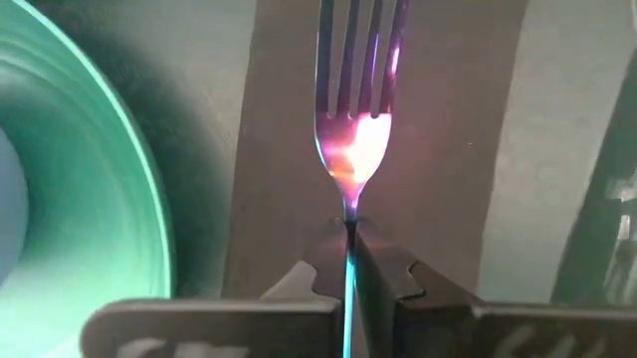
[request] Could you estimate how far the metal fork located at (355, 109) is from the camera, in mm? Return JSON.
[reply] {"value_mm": 102}
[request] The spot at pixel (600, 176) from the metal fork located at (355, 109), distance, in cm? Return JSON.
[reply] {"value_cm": 12.1}
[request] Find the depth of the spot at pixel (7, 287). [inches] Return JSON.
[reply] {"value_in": 6.7}
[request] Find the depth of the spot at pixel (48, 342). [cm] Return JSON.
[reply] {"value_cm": 17.3}
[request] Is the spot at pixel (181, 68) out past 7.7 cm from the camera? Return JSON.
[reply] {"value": true}
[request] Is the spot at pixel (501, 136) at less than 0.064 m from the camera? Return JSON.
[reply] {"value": false}
